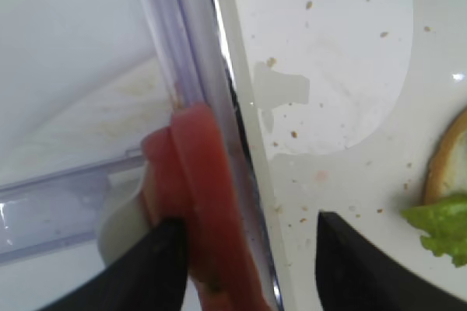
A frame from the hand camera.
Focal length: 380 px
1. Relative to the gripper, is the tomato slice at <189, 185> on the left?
yes
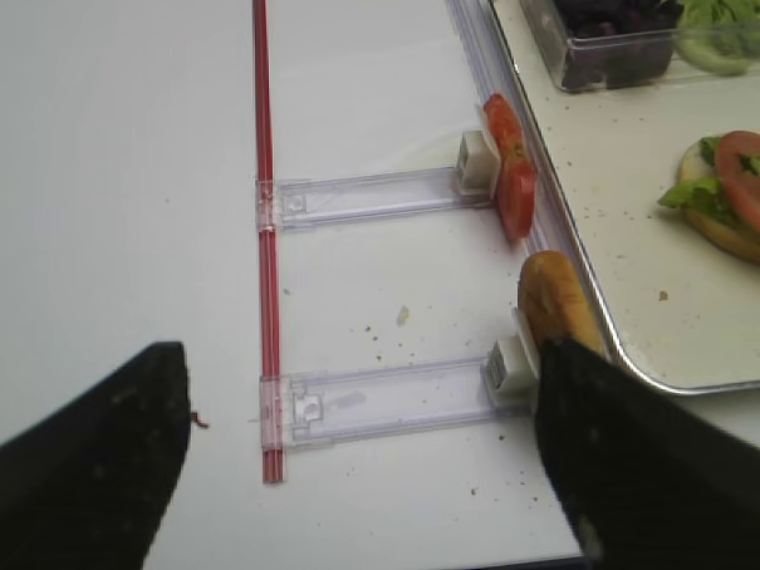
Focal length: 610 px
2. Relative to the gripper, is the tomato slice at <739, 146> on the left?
no
